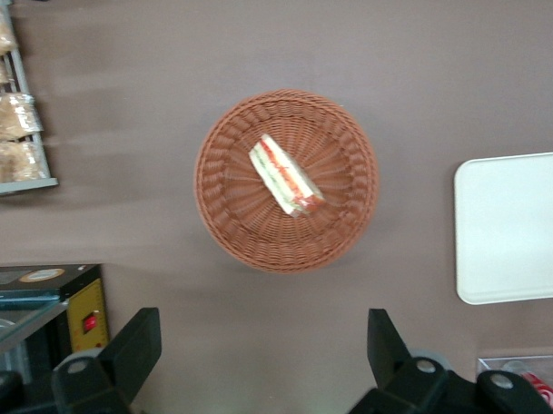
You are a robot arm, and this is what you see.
Question: Looking at the image, is the basket at x=228, y=223 situated on the gripper's left or right?
Answer: Left.

Question: The sandwich at x=284, y=176 within 800 mm of the fingers' ends? True or false?
Answer: True.

Question: From the fingertips, how far forward (along the gripper axis) is the basket at x=228, y=223?
Answer: 434 mm.

